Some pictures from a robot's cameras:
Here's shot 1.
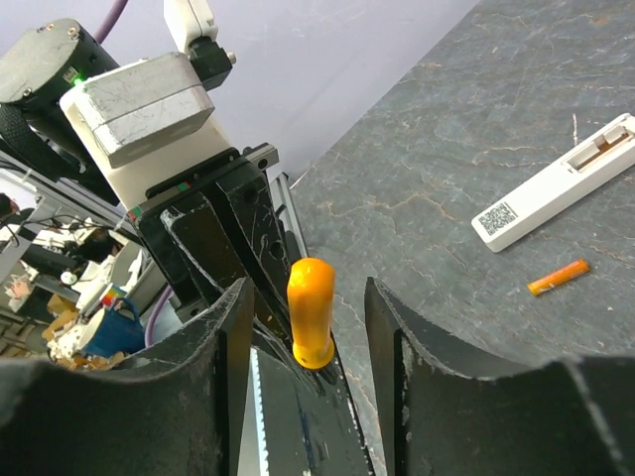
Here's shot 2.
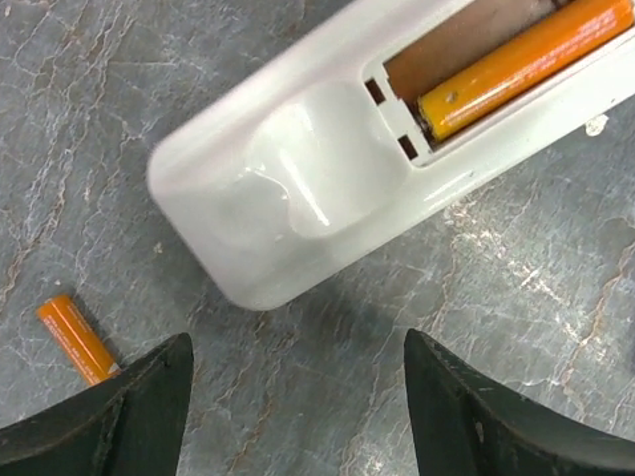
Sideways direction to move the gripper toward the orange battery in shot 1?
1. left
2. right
2
